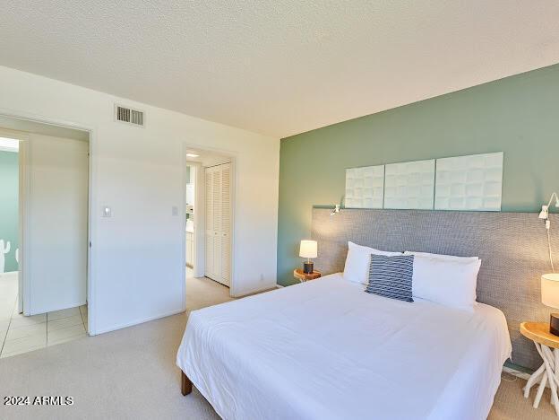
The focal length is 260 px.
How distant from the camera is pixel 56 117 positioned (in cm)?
242

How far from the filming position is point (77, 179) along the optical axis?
3.45 metres

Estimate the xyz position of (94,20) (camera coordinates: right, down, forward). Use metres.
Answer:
(-1.14, -1.17, 1.60)

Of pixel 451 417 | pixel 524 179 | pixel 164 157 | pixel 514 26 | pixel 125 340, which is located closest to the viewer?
pixel 451 417

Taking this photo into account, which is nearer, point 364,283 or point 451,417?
point 451,417

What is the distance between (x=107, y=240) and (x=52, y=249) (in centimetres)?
122

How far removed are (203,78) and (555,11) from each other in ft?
7.79

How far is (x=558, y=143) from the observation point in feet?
6.55

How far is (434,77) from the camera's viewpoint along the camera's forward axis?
2207 millimetres

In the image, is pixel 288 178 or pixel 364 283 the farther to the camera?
pixel 288 178

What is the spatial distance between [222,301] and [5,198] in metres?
4.51

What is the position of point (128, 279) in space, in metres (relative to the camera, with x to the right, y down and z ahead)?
(-1.67, 0.77, 2.88)

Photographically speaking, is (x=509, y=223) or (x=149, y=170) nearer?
(x=509, y=223)

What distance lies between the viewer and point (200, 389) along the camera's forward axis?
5.44 ft

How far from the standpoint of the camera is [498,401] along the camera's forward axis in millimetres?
1871

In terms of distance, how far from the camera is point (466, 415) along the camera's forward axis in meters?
1.20

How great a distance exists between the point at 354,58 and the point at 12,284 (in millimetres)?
5807

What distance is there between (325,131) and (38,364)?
12.7ft

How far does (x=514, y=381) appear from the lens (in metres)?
2.08

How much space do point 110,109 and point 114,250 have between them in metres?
1.47

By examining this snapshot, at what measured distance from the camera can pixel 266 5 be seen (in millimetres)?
1469

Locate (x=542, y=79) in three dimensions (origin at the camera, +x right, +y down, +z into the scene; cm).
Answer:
(208, -103, 205)

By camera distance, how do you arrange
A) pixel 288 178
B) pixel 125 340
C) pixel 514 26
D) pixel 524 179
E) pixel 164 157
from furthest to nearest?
pixel 288 178 → pixel 164 157 → pixel 125 340 → pixel 524 179 → pixel 514 26
